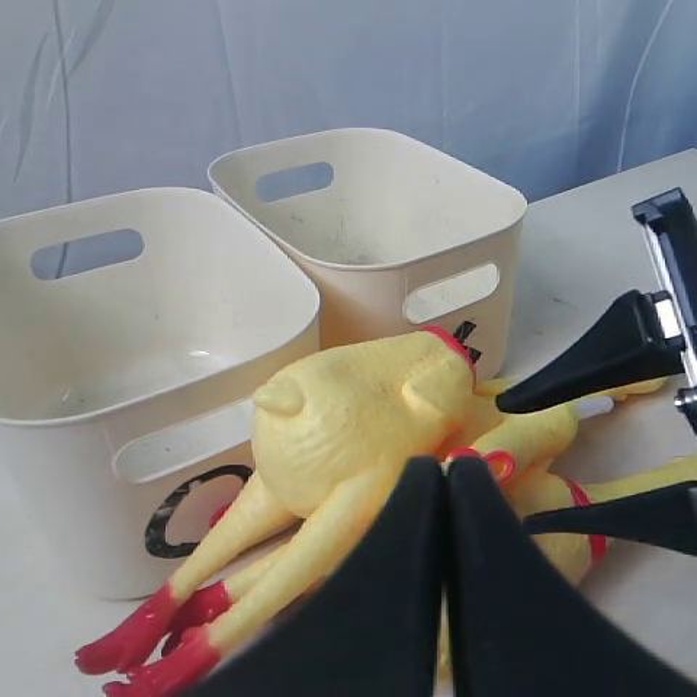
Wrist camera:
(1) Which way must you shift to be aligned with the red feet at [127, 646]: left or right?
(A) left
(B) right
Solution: A
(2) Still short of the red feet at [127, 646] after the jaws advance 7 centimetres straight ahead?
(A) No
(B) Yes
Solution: B
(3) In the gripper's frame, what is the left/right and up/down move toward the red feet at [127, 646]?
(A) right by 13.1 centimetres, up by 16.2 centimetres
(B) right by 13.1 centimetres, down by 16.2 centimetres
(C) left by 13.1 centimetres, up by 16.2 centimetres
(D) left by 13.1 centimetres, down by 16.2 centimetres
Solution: D
